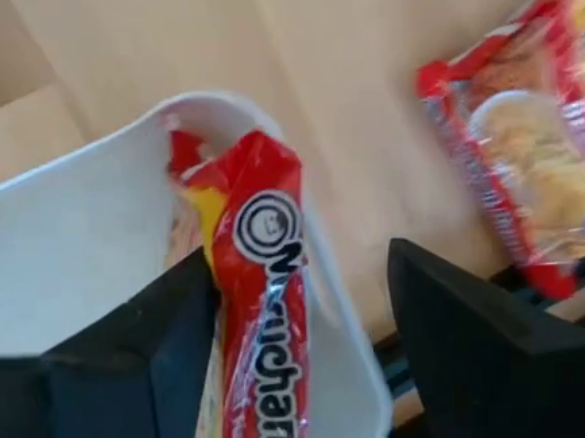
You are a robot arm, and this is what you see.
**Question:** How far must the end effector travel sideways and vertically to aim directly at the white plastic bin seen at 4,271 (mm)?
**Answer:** 118 left, 40 down

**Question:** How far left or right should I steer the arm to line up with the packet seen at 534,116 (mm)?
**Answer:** 110 right

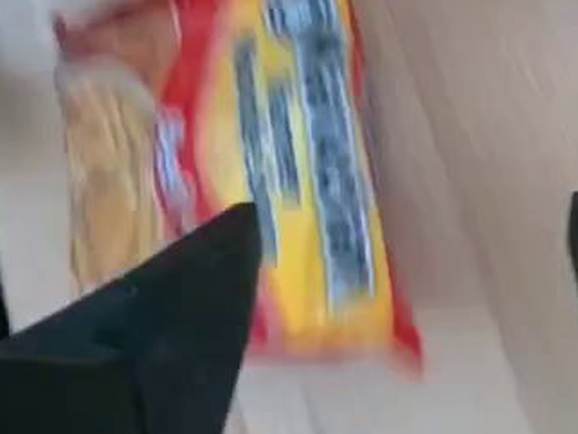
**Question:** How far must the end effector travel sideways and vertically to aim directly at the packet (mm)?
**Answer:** 53 left, 12 up

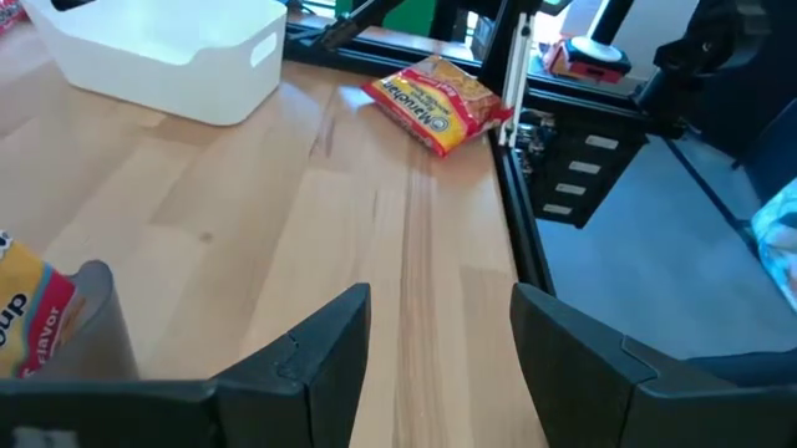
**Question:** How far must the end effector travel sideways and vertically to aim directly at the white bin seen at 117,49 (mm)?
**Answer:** 261 left, 84 up

